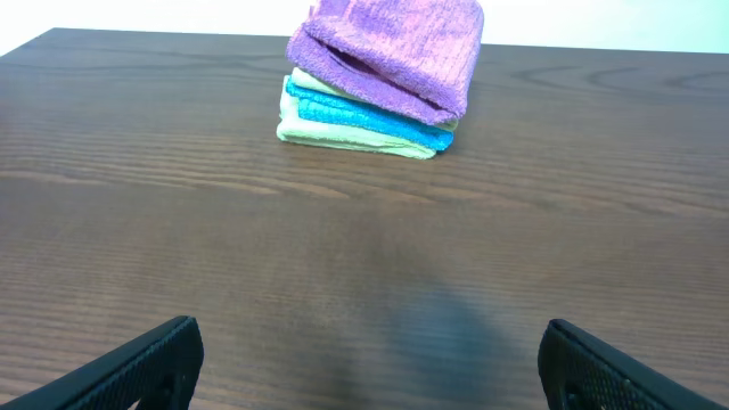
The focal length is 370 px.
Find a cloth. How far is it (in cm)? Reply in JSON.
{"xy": [391, 49], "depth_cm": 30.6}
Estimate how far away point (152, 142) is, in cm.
37.8
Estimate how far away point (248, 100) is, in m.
0.435
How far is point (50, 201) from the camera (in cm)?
31.8
